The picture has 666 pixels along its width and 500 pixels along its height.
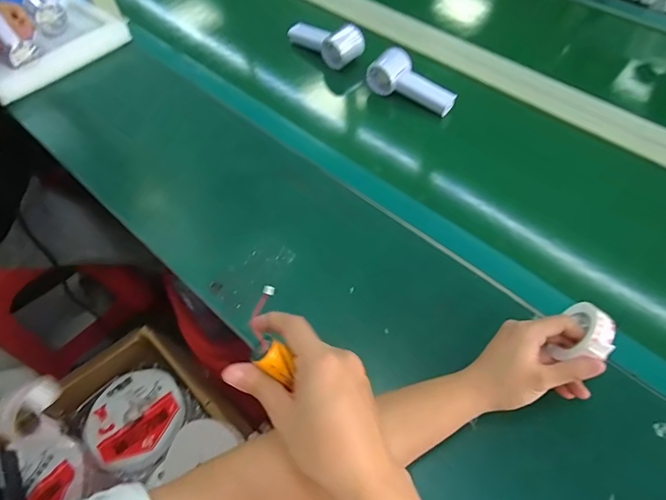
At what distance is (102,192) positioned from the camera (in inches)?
28.41

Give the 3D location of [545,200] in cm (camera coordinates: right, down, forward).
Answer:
(42.4, -9.9, 82.5)

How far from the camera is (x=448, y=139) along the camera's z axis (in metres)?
0.90

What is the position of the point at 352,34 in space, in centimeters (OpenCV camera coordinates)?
(3.7, -39.1, 77.7)

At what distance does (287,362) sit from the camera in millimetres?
296

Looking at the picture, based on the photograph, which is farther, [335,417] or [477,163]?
[477,163]

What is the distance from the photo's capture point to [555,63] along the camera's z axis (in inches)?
43.70

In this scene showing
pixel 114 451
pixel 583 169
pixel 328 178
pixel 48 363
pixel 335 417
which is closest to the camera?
pixel 335 417

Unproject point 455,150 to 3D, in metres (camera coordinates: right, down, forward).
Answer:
(0.264, -0.212, 0.899)

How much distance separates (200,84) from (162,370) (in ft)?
2.02

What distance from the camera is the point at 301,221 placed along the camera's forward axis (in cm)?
70.9

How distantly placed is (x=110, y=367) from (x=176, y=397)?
14.7 cm

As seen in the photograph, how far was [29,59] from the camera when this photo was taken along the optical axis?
809 millimetres

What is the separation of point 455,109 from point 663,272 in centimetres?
48.8

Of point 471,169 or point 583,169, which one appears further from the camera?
point 471,169

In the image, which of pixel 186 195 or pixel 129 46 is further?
pixel 129 46

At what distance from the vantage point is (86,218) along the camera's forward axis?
88.9 cm

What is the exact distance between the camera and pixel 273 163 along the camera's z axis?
0.72 metres

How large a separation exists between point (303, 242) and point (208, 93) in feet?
1.03

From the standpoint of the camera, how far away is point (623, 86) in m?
1.31

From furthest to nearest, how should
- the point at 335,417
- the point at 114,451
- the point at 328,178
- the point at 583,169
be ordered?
the point at 114,451 > the point at 583,169 > the point at 328,178 > the point at 335,417

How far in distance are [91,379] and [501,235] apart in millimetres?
834

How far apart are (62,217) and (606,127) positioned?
1.06 meters
